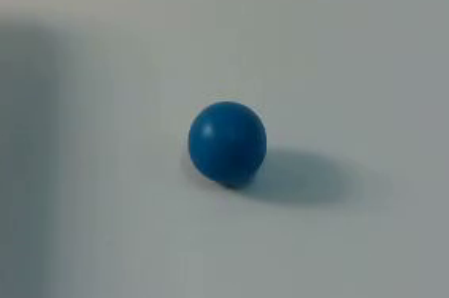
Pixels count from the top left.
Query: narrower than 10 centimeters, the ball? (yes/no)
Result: Yes
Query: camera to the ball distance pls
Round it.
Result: ~50 centimeters
